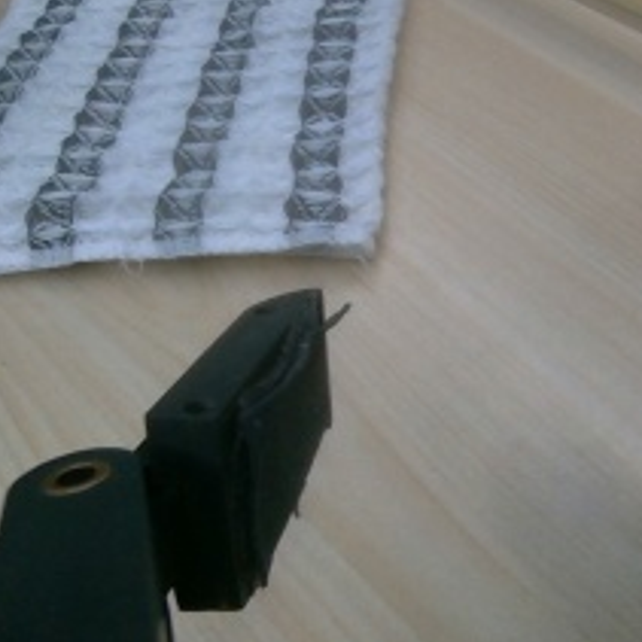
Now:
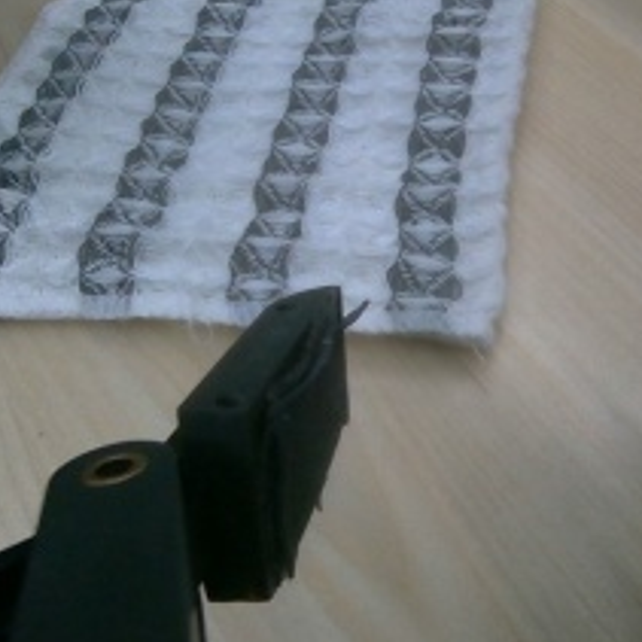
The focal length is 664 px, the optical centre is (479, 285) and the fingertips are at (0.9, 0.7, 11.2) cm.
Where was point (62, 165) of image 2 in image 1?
[7, 154]
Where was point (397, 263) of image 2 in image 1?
[291, 197]
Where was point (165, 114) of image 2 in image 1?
[95, 108]
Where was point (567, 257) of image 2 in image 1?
[434, 184]
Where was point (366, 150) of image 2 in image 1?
[266, 119]
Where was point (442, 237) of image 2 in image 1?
[329, 176]
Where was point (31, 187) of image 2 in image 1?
out of view
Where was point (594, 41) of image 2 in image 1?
[455, 21]
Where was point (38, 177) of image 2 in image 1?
out of view
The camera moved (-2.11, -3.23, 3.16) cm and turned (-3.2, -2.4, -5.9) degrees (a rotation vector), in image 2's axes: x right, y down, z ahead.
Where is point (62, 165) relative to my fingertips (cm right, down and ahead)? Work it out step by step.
Same point in image 1: (7, 154)
Lens distortion: small
With the camera's turn undone = (7, 154) rotated by (3.2, 2.4, 5.9) degrees = (59, 73)
Shift in y = 73 - 165 = -92 px
Pixels from centre = 73 - 285 = -212 px
Depth = (focal length · move down - pixels from centre · move ahead) / shift = (664 · (-3.23) - (-212) · 3.16) / (-92) = (-2144.72 - (-669.92)) / (-92) = -1474.8 / (-92) = 16.0 cm
Right of the camera ≈ -10.2 cm
Down from the camera ≈ -2.9 cm
From the fingertips = (right, down, depth) - fingertips = (-10.2, -2.9, 16.0) - (0.9, 0.7, 11.2) = (-11.1, -3.6, 4.8) cm
Between the fingers? no
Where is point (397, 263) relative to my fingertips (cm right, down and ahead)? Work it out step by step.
Same point in image 1: (291, 197)
Lens distortion: small
With the camera's turn undone = (291, 197) rotated by (3.2, 2.4, 5.9) degrees = (331, 143)
Shift in y = 143 - 263 = -120 px
Pixels from centre = 143 - 285 = -142 px
Depth = (focal length · move down - pixels from centre · move ahead) / shift = (664 · (-3.23) - (-142) · 3.16) / (-120) = (-2144.72 - (-448.72)) / (-120) = -1696 / (-120) = 14.1 cm
Right of the camera = (x - centre x) · depth / focal length = (397 - 479) · 14.1 / 664 = -1.7 cm
Down from the camera = (y - centre y) · depth / focal length = (263 - 285) · 14.1 / 664 = -0.5 cm
From the fingertips = (right, down, depth) - fingertips = (-1.7, -0.5, 14.1) - (0.9, 0.7, 11.2) = (-2.6, -1.2, 2.9) cm
Between the fingers? no
